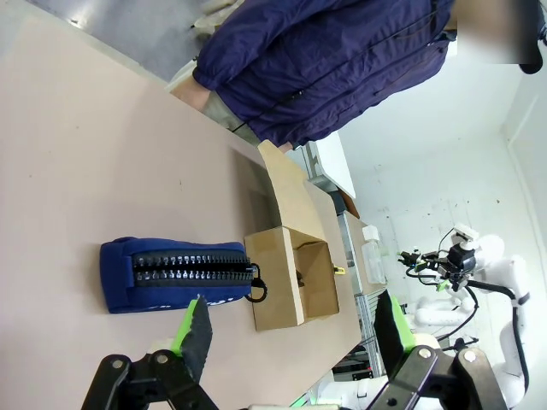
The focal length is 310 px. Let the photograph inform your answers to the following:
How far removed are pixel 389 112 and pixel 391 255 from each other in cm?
155.7

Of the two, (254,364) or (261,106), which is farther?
(261,106)

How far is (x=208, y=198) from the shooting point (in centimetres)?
53.4

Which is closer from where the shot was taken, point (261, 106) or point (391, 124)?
point (261, 106)

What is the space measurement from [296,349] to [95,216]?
20.32 inches

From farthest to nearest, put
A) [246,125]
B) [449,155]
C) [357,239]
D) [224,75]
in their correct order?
[449,155] → [357,239] → [246,125] → [224,75]

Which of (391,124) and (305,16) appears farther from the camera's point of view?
(391,124)

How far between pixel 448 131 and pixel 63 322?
11.378 ft

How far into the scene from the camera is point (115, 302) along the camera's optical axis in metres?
0.284

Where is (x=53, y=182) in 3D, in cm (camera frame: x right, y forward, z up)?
(-24.5, 28.2, 3.0)

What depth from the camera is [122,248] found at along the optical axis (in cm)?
28.5

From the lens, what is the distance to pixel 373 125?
108.78 inches

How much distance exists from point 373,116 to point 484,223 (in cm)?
169.5

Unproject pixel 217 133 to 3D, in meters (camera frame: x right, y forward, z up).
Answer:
(-0.116, 0.618, 0.156)

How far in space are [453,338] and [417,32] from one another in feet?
8.047

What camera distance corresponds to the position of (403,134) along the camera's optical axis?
291.3cm

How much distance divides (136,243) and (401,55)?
662mm

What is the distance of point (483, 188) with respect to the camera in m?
2.870

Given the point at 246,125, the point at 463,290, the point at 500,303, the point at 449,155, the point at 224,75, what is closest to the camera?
the point at 224,75

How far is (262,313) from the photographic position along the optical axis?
54.3 centimetres

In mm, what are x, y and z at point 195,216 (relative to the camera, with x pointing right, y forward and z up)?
(-127, 491, -11)

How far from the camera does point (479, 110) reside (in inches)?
101.01

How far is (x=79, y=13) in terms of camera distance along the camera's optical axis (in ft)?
3.369
